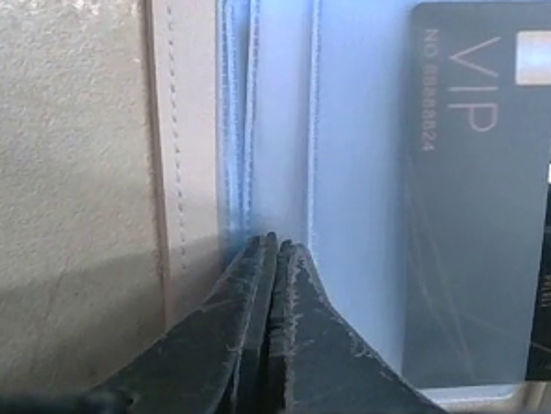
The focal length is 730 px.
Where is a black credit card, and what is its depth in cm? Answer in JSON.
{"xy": [533, 95], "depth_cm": 14.8}
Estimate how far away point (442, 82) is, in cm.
14.6
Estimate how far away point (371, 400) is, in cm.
7.3
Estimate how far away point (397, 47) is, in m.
0.145
